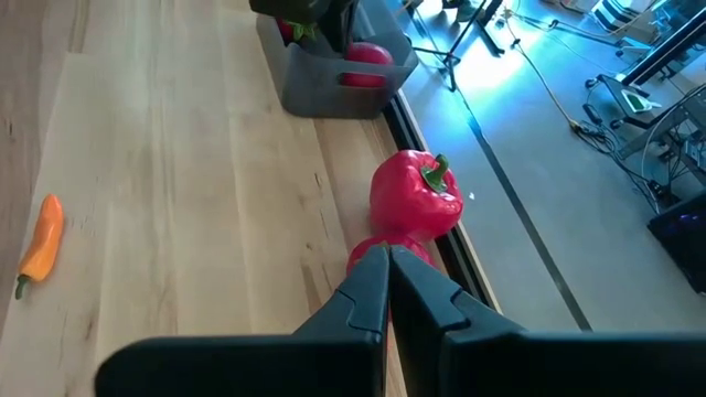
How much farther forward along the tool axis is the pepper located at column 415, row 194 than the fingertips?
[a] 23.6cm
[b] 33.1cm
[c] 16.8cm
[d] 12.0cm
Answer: [c] 16.8cm
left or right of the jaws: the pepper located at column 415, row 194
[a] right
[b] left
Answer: [a] right
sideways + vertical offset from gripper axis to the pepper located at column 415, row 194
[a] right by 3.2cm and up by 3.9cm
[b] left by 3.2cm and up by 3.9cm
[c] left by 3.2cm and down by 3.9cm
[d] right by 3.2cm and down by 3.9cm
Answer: [d] right by 3.2cm and down by 3.9cm
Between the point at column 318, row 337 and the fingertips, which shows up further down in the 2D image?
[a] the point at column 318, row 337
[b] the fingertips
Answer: [a] the point at column 318, row 337
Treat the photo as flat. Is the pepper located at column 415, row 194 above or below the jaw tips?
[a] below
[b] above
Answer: [b] above
